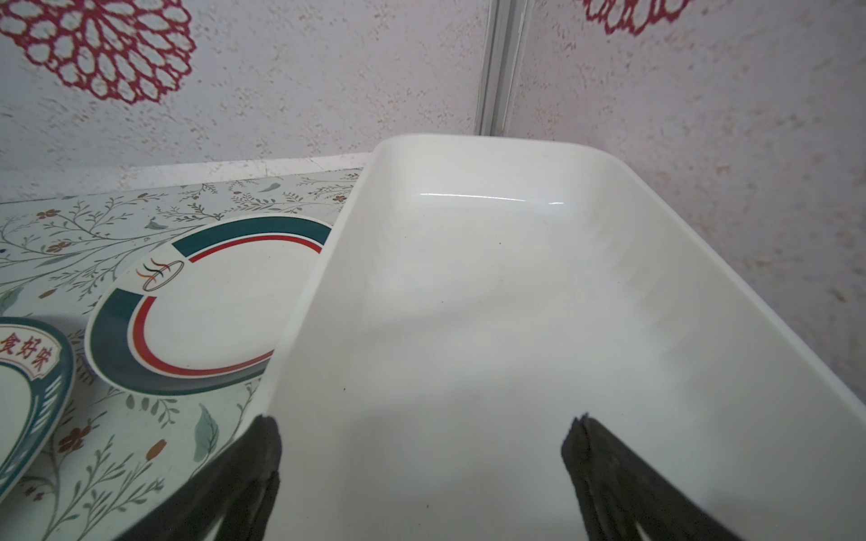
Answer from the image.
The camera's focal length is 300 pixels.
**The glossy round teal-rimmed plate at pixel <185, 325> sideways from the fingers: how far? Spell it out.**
left: seven inches

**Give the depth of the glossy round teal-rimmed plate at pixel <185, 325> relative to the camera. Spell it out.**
nine inches

